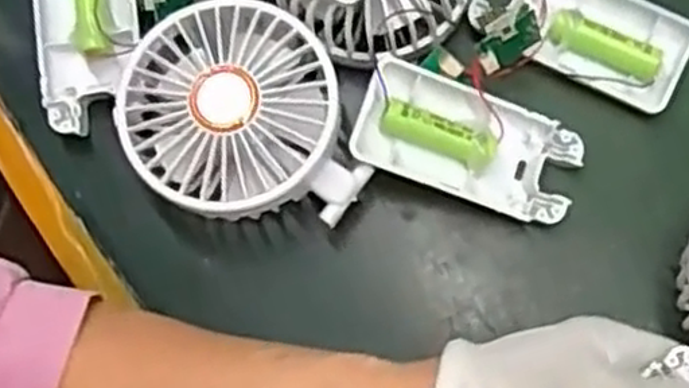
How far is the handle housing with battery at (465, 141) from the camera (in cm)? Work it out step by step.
Opposite edges: (354, 123), (570, 201)
True size ~ 9.7 cm
Size in the image = sqrt((570 - 354)**2 + (201 - 123)**2) = 230 px
Focal length ~ 920 px
Distance from the camera = focal length * true size / size in the image = 920 * 9.7 / 230 = 38.8 cm
